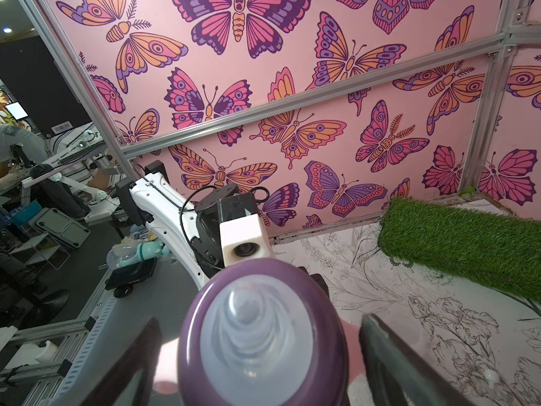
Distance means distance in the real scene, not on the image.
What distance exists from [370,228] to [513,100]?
0.45 m

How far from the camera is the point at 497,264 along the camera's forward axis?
50.8cm

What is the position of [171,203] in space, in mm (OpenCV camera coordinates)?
(-167, 0, 373)

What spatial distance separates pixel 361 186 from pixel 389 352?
753 mm

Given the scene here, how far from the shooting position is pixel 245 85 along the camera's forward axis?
59.2 centimetres

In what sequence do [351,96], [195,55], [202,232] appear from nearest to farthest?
1. [202,232]
2. [195,55]
3. [351,96]

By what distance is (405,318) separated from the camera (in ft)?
1.68

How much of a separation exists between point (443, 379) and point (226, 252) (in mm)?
124

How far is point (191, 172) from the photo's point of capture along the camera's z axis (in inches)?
28.11

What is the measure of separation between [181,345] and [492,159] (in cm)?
92.1

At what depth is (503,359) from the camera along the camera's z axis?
1.398ft

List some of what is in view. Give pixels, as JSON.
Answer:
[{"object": "soft nipple", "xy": [256, 326]}]

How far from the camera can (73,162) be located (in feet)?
2.39

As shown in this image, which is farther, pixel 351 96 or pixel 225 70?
pixel 351 96

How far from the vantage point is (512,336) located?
44.9 centimetres

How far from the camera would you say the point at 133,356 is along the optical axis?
0.08 m

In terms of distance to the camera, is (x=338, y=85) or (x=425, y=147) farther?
(x=425, y=147)

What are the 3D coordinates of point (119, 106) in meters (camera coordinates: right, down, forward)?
(-0.416, -0.247, 0.599)
